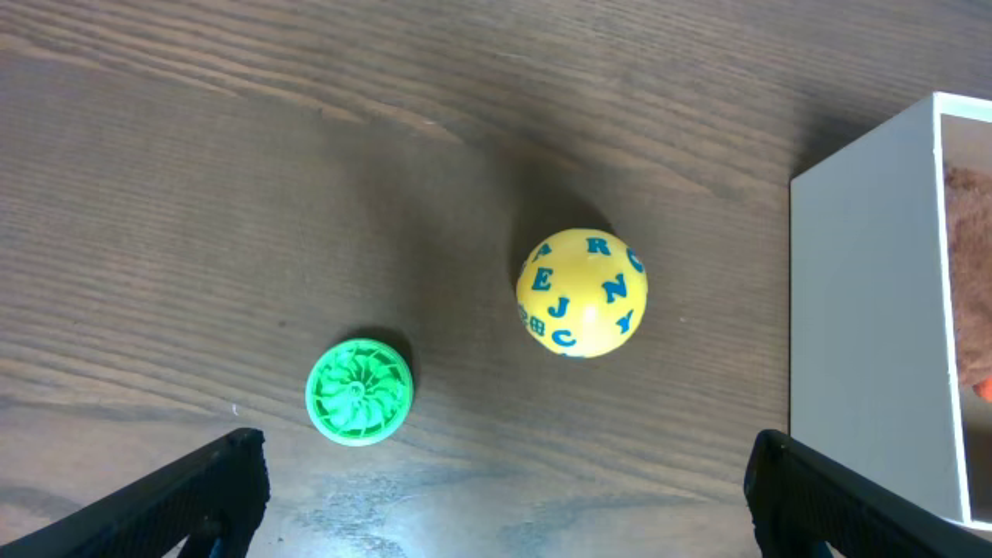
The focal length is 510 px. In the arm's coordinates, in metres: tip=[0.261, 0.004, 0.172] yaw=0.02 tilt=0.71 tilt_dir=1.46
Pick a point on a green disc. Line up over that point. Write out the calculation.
Green disc: pixel (360, 385)
Where the gripper would land: (458, 426)
Gap right in the picture ≈ -0.050 m
Gap up in the picture ≈ 0.020 m
Picture right, in the arm's axes = (cos(yaw), sin(yaw)) = (cos(0.02), sin(0.02)) = (1.000, 0.020)
Picture up, in the arm's axes = (-sin(yaw), cos(yaw)) = (-0.020, 1.000)
Move = gap right · picture right + gap up · picture up = -0.050 · (1.000, 0.020) + 0.020 · (-0.020, 1.000) = (-0.050, 0.019) m
New position = tip + move = (0.261, 0.004) + (-0.050, 0.019) = (0.211, 0.023) m
Length of the move = √((-0.050)² + 0.019²) = 0.053 m
Lined up before the move (within 0.02 m)? 0.053 ≥ 0.02, so no
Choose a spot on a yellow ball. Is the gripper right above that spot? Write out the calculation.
Yellow ball: pixel (583, 278)
Where the gripper would land: (458, 426)
Gap right in the picture ≈ 0.052 m
Gap up in the picture ≈ 0.067 m
Picture right, in the arm's axes = (cos(yaw), sin(yaw)) = (cos(0.02), sin(0.02)) = (1.000, 0.020)
Picture up, in the arm's axes = (-sin(yaw), cos(yaw)) = (-0.020, 1.000)
Move = gap right · picture right + gap up · picture up = 0.052 · (1.000, 0.020) + 0.067 · (-0.020, 1.000) = (0.051, 0.068) m
New position = tip + move = (0.261, 0.004) + (0.051, 0.068) = (0.312, 0.072) m
Length of the move = √(0.051² + 0.068²) = 0.085 m
Lined up (within 0.02 m)? 0.085 ≥ 0.02, so no
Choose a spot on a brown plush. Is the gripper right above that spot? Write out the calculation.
Brown plush: pixel (966, 183)
Where the gripper would land: (458, 426)
Gap right in the picture ≈ 0.240 m
Gap up in the picture ≈ 0.116 m
Picture right, in the arm's axes = (cos(yaw), sin(yaw)) = (cos(0.02), sin(0.02)) = (1.000, 0.020)
Picture up, in the arm's axes = (-sin(yaw), cos(yaw)) = (-0.020, 1.000)
Move = gap right · picture right + gap up · picture up = 0.240 · (1.000, 0.020) + 0.116 · (-0.020, 1.000) = (0.238, 0.121) m
New position = tip + move = (0.261, 0.004) + (0.238, 0.121) = (0.499, 0.125) m
Length of the move = √(0.238² + 0.121²) = 0.267 m
Lined up (within 0.02 m)? 0.267 ≥ 0.02, so no
